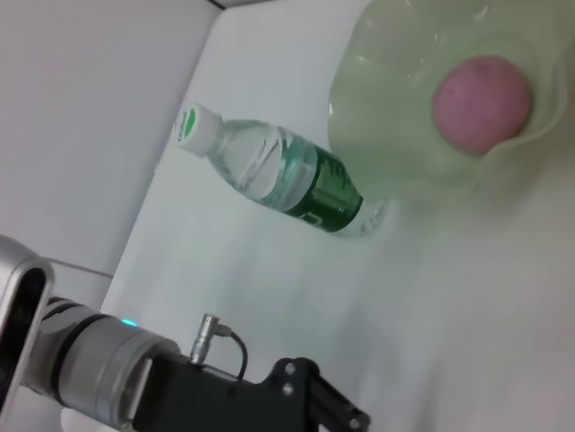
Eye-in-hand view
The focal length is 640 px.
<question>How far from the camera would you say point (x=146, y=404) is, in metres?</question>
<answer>0.372</answer>
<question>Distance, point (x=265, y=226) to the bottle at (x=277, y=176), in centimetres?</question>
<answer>18.2</answer>
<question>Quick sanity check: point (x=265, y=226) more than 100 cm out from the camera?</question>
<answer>no</answer>
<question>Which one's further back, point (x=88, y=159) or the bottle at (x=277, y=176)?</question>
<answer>point (x=88, y=159)</answer>
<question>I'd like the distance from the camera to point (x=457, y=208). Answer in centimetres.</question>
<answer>45.9</answer>
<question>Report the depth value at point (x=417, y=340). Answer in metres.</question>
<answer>0.449</answer>
